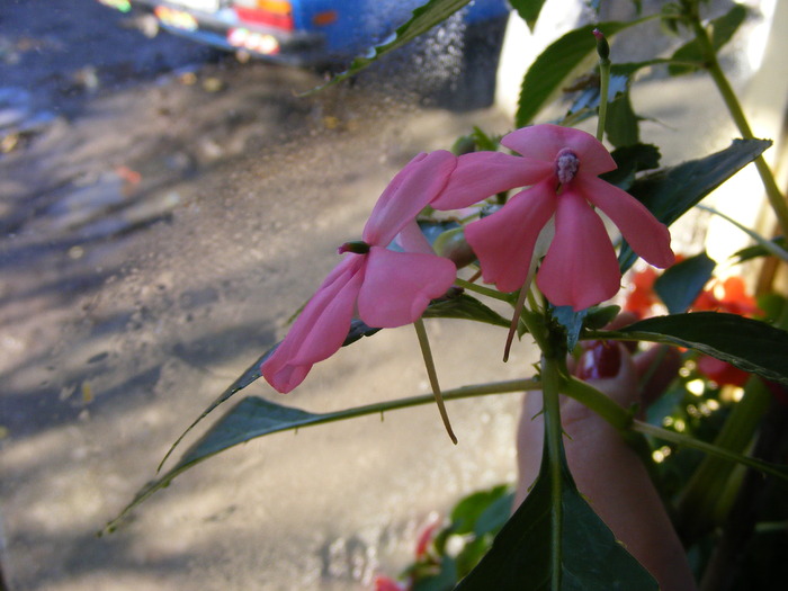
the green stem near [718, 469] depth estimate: 0.316m
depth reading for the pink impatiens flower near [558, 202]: 0.200m
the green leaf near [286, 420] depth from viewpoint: 0.275m
